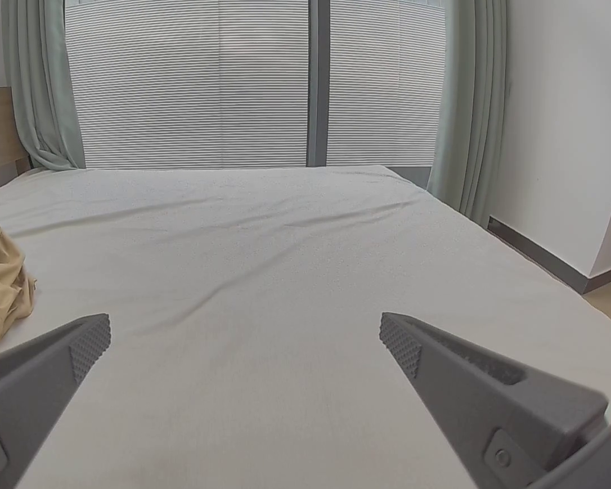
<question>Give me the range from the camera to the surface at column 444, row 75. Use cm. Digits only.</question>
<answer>135.3</answer>
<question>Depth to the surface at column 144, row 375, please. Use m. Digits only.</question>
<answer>0.386</answer>
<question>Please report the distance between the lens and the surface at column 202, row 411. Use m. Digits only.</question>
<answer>0.359</answer>
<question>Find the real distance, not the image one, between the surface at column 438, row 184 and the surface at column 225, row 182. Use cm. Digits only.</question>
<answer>115.4</answer>
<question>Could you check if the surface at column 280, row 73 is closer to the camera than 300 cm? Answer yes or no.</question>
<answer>Yes</answer>
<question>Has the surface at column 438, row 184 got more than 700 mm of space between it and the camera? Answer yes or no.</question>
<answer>Yes</answer>
